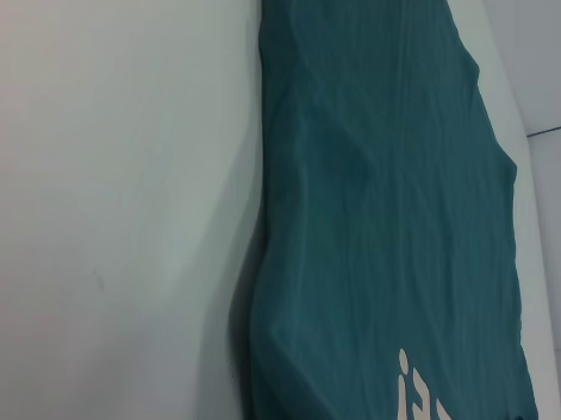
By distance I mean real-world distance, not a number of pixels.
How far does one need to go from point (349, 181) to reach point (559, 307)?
0.760 meters

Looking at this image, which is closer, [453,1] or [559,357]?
[453,1]

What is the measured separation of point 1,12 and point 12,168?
37 millimetres

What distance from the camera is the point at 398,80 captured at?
48.9cm

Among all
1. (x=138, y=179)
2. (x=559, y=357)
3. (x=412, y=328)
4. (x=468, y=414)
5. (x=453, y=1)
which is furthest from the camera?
(x=559, y=357)

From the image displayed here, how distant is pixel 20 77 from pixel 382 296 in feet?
0.775

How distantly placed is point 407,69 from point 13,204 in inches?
15.90

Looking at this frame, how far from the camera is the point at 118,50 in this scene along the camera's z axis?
207 millimetres

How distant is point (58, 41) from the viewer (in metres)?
0.183

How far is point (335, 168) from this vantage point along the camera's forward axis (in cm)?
33.1

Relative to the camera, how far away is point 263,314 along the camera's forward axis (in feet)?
0.775

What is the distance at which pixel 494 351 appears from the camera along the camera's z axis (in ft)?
1.936

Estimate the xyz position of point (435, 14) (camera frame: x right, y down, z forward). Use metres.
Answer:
(0.134, -0.170, 0.642)

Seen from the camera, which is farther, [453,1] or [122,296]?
[453,1]

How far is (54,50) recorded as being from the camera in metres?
0.181

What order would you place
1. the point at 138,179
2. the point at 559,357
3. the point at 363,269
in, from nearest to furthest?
1. the point at 138,179
2. the point at 363,269
3. the point at 559,357

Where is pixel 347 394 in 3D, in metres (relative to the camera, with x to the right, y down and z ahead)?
(0.027, 0.074, 0.291)

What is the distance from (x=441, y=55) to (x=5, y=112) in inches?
20.78

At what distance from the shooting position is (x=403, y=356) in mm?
376

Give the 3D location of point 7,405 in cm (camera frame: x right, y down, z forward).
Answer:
(-5.4, 3.9, 14.3)

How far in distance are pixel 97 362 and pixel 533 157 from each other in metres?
1.081

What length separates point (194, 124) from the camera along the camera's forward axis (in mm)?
237
